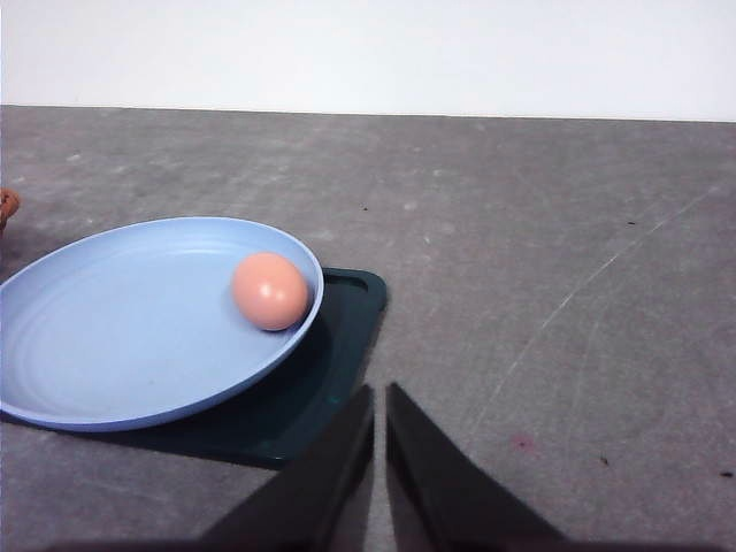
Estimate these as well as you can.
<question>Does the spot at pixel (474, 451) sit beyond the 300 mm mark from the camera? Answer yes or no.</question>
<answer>no</answer>
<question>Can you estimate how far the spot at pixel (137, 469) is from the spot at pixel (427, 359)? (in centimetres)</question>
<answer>15.9 cm</answer>
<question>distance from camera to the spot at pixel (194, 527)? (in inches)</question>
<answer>8.7 in</answer>
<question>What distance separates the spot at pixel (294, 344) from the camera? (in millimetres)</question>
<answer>275 mm</answer>
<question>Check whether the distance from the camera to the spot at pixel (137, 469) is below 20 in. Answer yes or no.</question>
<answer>yes</answer>
